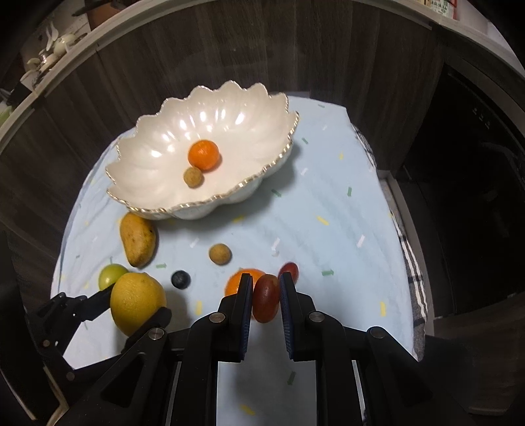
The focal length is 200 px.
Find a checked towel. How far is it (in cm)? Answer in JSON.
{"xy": [415, 282], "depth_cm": 18.0}
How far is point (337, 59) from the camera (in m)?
0.368
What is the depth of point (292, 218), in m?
0.228
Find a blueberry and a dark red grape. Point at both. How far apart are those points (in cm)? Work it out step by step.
Blueberry: pixel (180, 279), depth ~ 19.6 cm
Dark red grape: pixel (266, 298), depth ~ 10.9 cm
Difference across the image ~ 9.2 cm
Depth difference = 19.6 - 10.9 = 8.7 cm
Straight-line distance = sqrt(difference across the image**2 + depth difference**2) = sqrt(9.2**2 + 8.7**2) = 12.7 cm
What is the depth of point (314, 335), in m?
0.068
